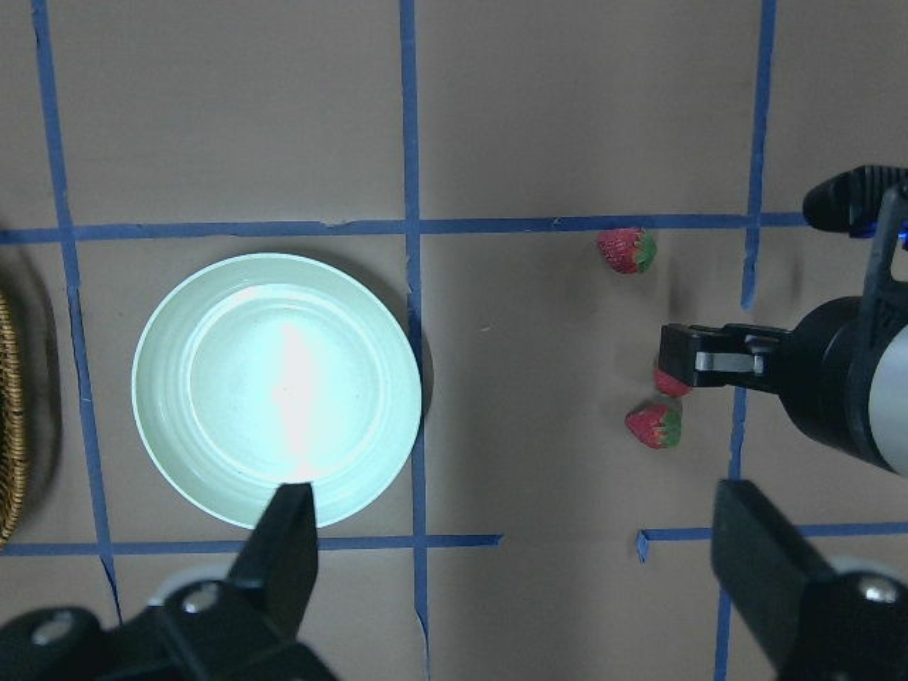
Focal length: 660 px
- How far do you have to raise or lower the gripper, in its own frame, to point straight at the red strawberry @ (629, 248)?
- 3.8 centimetres up
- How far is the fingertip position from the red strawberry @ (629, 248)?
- 30.7 centimetres
